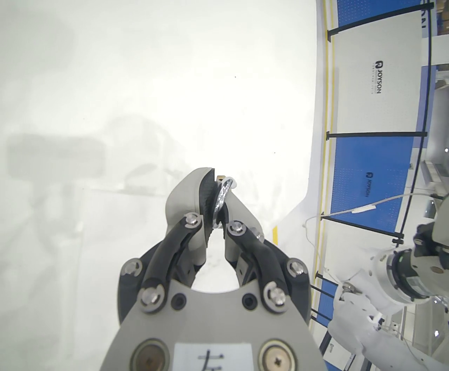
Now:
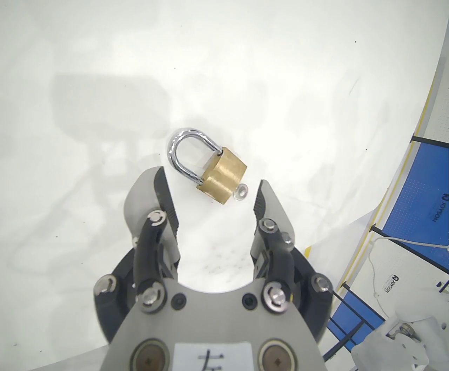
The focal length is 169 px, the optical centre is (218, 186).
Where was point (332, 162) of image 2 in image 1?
[249, 168]
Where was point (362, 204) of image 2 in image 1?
[291, 196]
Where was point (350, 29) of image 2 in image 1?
[228, 71]
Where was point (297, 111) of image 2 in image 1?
[203, 136]
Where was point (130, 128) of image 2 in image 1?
[57, 174]
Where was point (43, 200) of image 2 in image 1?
out of view
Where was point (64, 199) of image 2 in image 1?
[5, 247]
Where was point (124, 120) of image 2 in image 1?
[50, 169]
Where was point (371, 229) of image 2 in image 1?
[321, 216]
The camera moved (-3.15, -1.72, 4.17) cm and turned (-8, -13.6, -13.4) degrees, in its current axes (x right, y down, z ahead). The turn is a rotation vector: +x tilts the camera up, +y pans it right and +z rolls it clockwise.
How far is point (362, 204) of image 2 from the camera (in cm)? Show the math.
Same point in image 1: (291, 196)
Lens distortion: too large to triangulate
Depth by eye ≈ 40.6 cm
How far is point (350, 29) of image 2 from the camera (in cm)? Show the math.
Same point in image 1: (228, 71)
Lens distortion: too large to triangulate
Depth by eye ≈ 16.2 cm
